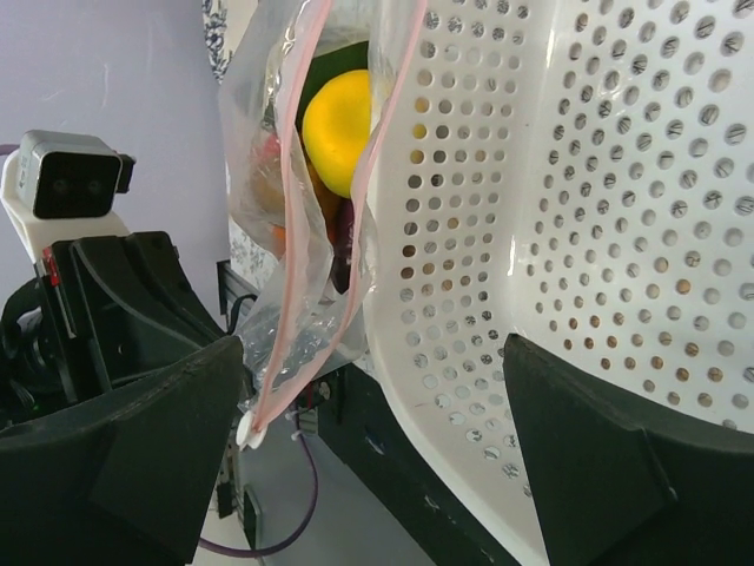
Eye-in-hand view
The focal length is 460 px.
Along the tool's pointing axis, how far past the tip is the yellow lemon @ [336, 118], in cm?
~16.0 cm
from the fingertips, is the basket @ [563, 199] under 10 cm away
No
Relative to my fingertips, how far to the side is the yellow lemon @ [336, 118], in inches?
0.9 in left
